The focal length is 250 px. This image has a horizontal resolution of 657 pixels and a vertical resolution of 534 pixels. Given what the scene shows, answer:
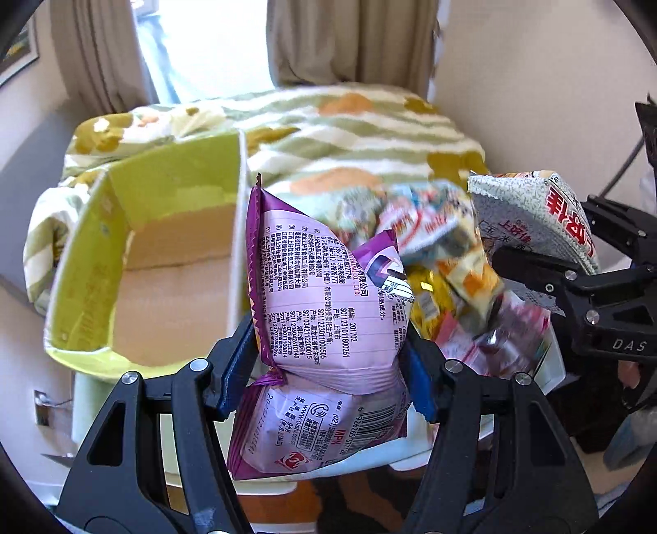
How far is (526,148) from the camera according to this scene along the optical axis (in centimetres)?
69.0

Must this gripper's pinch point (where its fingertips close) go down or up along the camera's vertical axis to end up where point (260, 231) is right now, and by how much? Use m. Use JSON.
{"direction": "up", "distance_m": 0.043}

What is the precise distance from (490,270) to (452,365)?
0.276 metres

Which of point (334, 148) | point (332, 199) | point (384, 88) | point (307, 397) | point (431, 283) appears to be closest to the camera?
point (307, 397)

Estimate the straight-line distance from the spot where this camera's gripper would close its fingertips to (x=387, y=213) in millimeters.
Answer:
181

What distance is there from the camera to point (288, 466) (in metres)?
0.076

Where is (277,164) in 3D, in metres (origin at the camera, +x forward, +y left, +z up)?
(0.693, 0.144, 0.254)

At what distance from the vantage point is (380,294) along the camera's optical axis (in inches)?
3.53

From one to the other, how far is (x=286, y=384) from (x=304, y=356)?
0.015m

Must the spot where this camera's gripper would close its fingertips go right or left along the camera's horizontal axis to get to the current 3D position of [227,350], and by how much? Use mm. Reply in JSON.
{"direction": "left", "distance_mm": 36}

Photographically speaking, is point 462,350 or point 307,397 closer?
point 307,397

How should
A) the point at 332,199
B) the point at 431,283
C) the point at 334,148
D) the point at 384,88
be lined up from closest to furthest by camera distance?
the point at 431,283 < the point at 332,199 < the point at 334,148 < the point at 384,88

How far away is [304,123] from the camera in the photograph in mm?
862

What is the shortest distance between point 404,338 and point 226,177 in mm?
364

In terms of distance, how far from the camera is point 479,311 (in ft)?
0.899

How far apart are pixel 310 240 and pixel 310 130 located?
76.4cm

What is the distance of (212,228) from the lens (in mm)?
363

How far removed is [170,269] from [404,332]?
0.351m

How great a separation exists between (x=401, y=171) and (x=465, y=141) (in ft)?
1.184

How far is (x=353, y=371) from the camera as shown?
0.257 feet

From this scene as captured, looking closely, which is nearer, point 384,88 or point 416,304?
point 416,304

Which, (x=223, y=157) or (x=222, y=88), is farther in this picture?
(x=222, y=88)

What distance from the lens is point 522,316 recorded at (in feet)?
0.754

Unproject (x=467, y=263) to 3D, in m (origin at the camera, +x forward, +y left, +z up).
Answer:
(0.294, -0.182, -0.015)

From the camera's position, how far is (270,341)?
3.46 inches

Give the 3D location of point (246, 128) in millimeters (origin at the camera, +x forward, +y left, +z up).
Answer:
(856, 311, 472)

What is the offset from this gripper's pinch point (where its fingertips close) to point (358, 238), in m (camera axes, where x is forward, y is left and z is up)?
(0.154, -0.035, 0.050)
